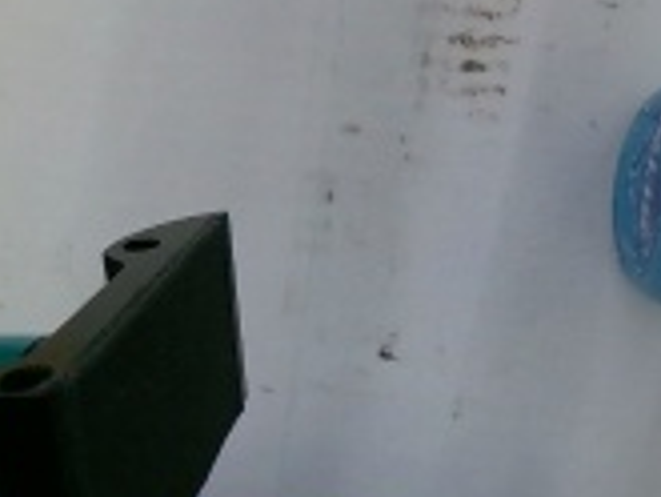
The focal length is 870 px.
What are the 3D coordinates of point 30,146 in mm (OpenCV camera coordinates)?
(-134, -47, 425)

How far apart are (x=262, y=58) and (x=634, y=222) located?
0.600 feet

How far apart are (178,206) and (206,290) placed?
0.320 metres

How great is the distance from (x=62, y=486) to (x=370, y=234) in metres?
0.327

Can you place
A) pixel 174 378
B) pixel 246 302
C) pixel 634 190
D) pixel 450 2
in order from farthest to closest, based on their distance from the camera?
pixel 246 302 > pixel 450 2 > pixel 634 190 > pixel 174 378

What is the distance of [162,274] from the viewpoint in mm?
91

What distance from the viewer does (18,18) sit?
0.420 metres

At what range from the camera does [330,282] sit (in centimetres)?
40.3

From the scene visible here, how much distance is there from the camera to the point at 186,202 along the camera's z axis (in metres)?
0.413

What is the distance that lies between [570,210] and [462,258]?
5.3 cm

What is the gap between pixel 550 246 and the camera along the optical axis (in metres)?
0.382

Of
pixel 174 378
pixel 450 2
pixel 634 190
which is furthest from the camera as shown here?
pixel 450 2

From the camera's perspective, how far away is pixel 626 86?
0.368 meters

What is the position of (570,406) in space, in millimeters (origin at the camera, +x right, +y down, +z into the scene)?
(110, 73, 387)

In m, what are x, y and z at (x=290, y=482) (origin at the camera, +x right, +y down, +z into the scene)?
(-0.017, 0.109, 0.415)

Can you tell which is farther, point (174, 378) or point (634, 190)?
point (634, 190)

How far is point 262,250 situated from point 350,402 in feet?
0.265

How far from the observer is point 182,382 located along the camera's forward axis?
94 mm

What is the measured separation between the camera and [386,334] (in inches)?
15.76

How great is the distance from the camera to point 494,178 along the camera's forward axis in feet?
1.259

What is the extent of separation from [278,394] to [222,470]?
0.149 ft

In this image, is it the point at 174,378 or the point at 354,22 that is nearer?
the point at 174,378

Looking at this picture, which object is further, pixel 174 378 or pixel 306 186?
pixel 306 186
